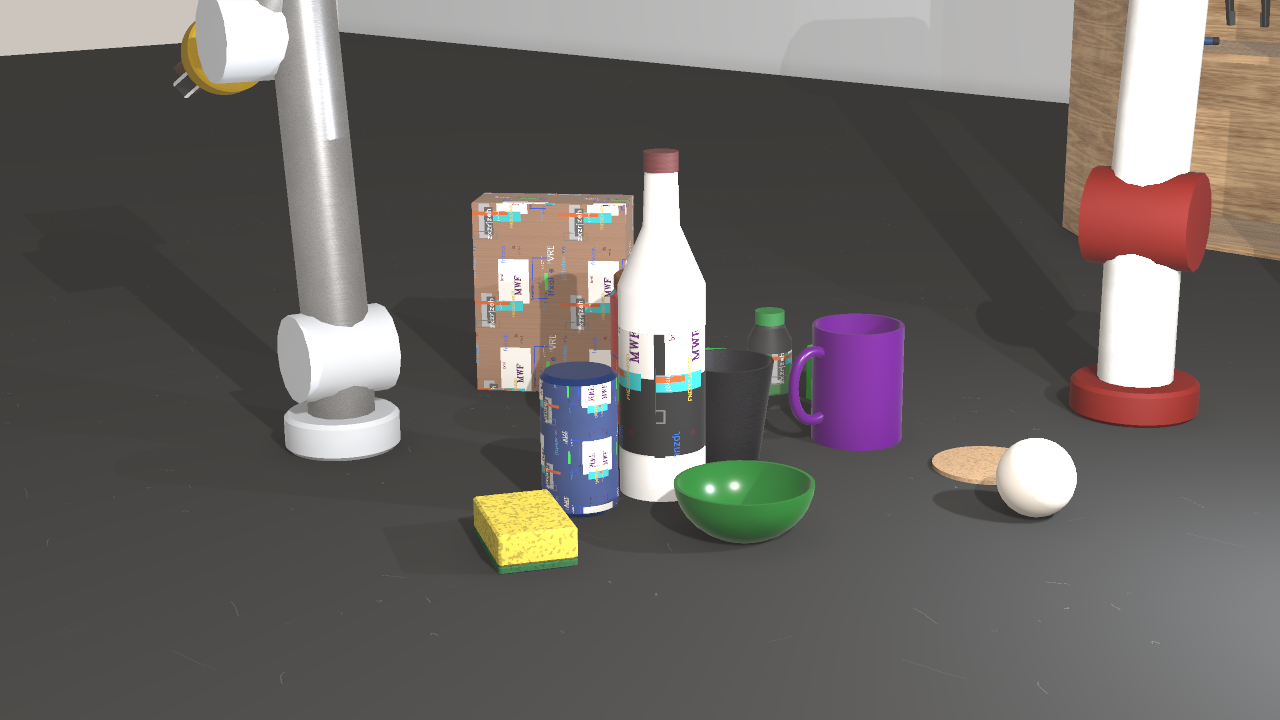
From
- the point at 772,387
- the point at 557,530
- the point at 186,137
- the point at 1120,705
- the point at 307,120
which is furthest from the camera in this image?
the point at 186,137

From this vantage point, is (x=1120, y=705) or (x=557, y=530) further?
(x=557, y=530)

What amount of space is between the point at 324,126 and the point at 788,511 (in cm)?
57.0

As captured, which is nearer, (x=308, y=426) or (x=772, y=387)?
(x=308, y=426)

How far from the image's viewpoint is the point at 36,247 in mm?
2700

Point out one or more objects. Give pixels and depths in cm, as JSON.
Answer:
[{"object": "can", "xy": [580, 437], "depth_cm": 151.4}, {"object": "bottle", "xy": [660, 344], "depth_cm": 153.7}]

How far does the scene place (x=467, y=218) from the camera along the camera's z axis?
9.527 ft

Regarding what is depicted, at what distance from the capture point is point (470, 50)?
18.976 ft

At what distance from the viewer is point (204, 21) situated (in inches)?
65.25

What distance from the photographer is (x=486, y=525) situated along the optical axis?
1.44m

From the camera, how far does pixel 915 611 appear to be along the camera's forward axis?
133.4cm

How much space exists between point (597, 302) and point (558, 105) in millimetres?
2536

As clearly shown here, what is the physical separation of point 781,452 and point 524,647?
0.49 m

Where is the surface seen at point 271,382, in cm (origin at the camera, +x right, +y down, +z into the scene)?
(-39.9, 2.4, 196.0)

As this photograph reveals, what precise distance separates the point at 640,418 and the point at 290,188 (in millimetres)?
403

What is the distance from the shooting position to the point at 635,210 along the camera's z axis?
116.60 inches

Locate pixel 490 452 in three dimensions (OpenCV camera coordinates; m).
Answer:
(-0.142, 0.088, 1.714)

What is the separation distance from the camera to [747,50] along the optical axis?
5.06 m
